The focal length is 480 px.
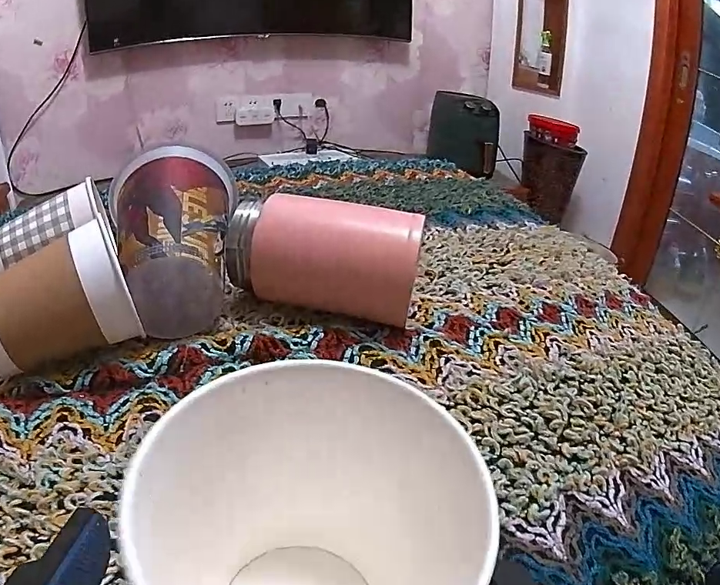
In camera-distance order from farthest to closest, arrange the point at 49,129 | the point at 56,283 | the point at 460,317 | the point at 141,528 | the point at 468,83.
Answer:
the point at 468,83, the point at 49,129, the point at 460,317, the point at 56,283, the point at 141,528

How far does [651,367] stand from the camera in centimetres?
27.0

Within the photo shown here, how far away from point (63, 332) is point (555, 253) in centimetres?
37.4

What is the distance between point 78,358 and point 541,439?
0.783 feet

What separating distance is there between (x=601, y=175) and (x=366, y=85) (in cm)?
103.4

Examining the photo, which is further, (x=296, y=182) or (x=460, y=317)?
(x=296, y=182)

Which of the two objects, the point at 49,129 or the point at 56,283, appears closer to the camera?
the point at 56,283

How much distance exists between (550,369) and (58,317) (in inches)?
10.36

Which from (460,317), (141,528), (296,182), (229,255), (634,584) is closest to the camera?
(141,528)

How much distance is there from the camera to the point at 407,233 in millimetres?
243

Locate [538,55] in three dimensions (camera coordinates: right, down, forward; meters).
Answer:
(0.792, -1.026, 1.743)

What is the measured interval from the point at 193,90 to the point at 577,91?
1.558m

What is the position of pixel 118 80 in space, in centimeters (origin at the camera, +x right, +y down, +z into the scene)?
(-72.0, -72.9, 128.7)

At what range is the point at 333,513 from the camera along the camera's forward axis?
0.424 feet

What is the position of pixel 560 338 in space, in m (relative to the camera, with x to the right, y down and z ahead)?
(0.130, 0.024, 0.287)

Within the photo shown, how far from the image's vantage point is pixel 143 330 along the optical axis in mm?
219

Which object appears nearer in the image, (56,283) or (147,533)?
(147,533)

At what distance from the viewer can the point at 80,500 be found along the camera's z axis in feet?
0.488

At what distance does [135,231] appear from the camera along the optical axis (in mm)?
229

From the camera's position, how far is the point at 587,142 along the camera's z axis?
184.0 centimetres

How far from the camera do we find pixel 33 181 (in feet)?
4.310

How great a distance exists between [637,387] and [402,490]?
0.218 meters

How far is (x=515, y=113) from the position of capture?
1.794 m
